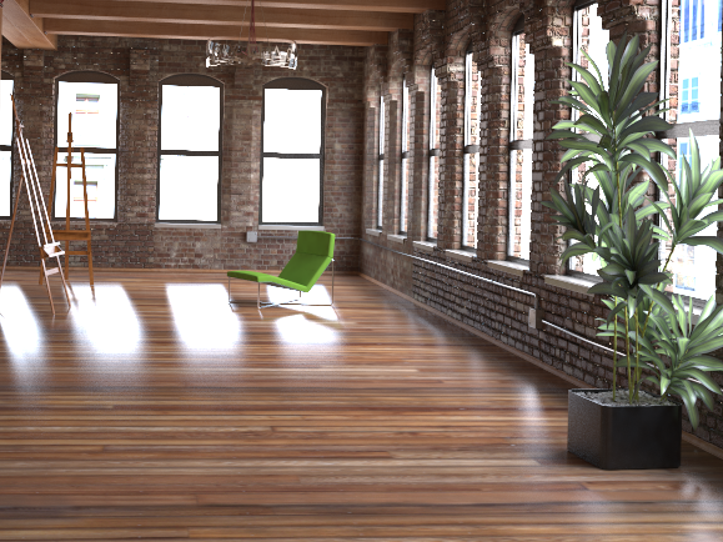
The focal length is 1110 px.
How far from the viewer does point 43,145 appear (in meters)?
15.2

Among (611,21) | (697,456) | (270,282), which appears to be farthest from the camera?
(270,282)

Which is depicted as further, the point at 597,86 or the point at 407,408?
the point at 407,408

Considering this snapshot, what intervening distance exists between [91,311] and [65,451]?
560 cm

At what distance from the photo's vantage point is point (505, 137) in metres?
9.76

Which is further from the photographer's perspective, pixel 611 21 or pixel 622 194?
pixel 611 21

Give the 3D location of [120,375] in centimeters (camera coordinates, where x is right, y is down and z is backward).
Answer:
(-163, 70, -748)

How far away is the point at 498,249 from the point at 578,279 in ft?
5.78

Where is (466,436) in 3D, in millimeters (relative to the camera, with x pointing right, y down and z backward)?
(556, 879, -6072)

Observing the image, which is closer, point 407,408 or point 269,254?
point 407,408

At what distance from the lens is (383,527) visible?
444cm

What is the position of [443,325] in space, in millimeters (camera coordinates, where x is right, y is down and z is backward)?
(779, 510, -10710)

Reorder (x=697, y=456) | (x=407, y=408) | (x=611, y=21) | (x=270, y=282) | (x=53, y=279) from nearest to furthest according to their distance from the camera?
(x=697, y=456) < (x=407, y=408) < (x=611, y=21) < (x=270, y=282) < (x=53, y=279)

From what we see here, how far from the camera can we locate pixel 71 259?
15428 millimetres

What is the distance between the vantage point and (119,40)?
50.0ft

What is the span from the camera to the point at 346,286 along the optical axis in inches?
562

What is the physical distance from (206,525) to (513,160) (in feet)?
19.6

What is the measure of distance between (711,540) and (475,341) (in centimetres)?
524

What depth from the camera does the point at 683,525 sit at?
465 centimetres

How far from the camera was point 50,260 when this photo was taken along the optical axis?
1537 cm

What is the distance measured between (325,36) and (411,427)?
860cm

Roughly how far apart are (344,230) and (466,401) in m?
9.22

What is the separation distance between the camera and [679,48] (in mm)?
6662
